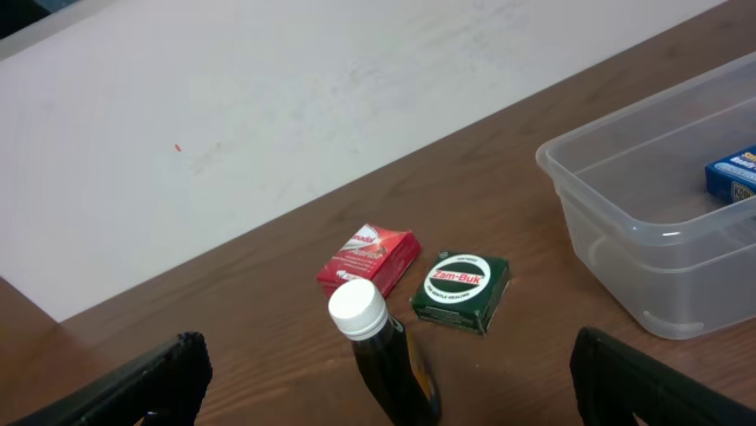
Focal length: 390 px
the blue packet lateral side vs the fingertips ... Right
shift to point the gripper at the bottle ... Right: 1.1 cm and down: 11.2 cm
forward fingertip travel left to the blue packet ... 19.6 cm
distance from camera to the bottle ... 22.3 cm
